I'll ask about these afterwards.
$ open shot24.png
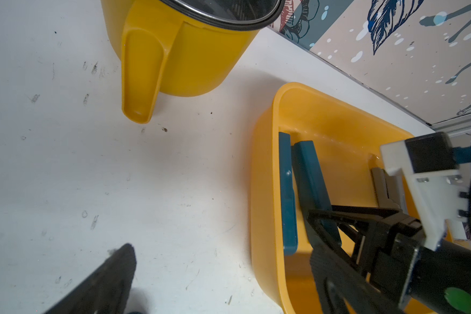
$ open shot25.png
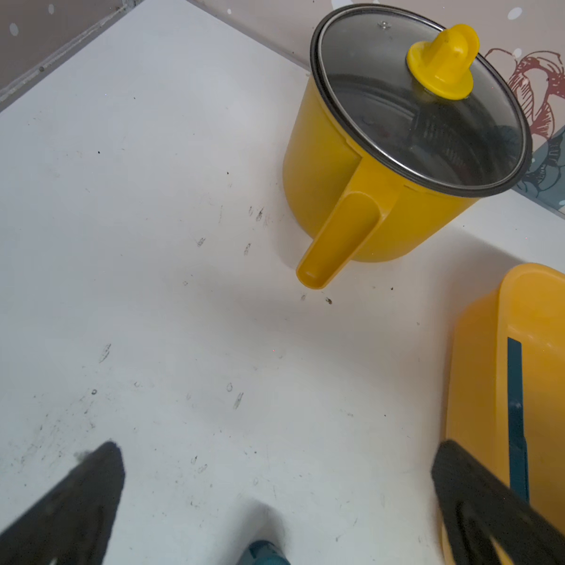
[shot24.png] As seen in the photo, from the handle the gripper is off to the right.
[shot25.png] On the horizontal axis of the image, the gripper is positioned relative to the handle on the left.
